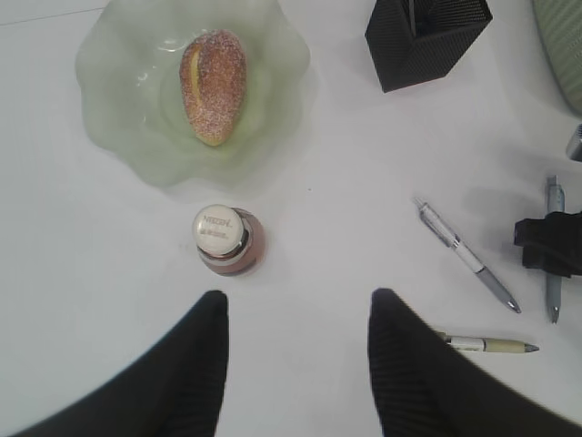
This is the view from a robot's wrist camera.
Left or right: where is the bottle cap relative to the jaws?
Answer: left
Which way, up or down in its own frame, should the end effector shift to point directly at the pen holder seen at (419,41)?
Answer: up
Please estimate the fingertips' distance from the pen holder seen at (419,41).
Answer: 32.8 cm
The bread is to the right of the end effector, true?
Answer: no
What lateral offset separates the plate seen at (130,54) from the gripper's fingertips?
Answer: 16.9 cm left
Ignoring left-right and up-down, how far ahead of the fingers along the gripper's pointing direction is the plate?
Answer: 38.1 cm
